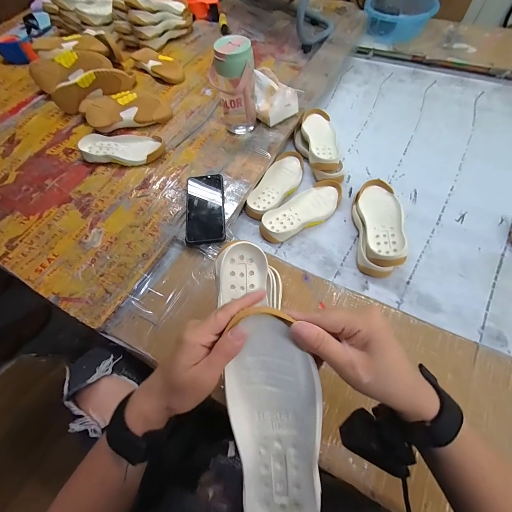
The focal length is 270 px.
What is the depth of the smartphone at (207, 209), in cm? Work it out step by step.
Edges: (203, 175), (206, 244)
Actual span across the line of sight ≈ 14.3 cm
Apparent span = √((206 − 203)² + (244 − 175)²) = 69 px
Distance = focal length × actual span ÷ apparent span = 270 × 14.3 ÷ 69 = 56.0 cm
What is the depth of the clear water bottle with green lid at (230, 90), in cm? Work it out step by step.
Edges: (230, 34), (233, 133)
Actual span across the line of sight ≈ 23.1 cm
Apparent span = √((233 − 230)² + (133 − 34)²) = 99 px
Distance = focal length × actual span ÷ apparent span = 270 × 23.1 ÷ 99 = 63.0 cm
